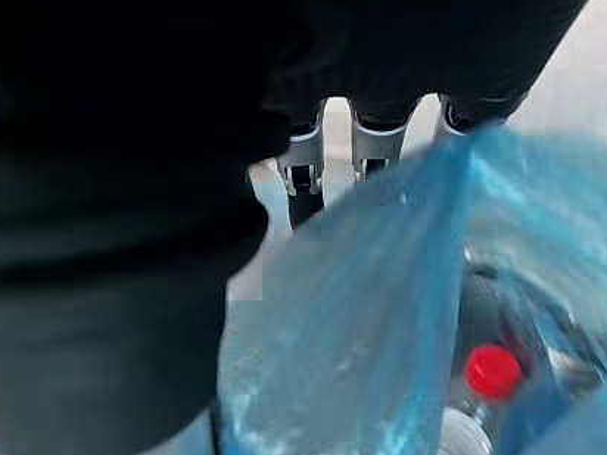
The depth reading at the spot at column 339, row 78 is 69 mm.
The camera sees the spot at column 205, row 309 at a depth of 63 mm.
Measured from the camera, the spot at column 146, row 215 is 55 mm away.
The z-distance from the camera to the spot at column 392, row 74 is 71 mm.
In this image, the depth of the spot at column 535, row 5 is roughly 61 mm.
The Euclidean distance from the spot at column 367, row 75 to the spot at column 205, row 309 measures 43 mm.
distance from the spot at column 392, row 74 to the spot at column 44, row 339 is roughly 61 mm
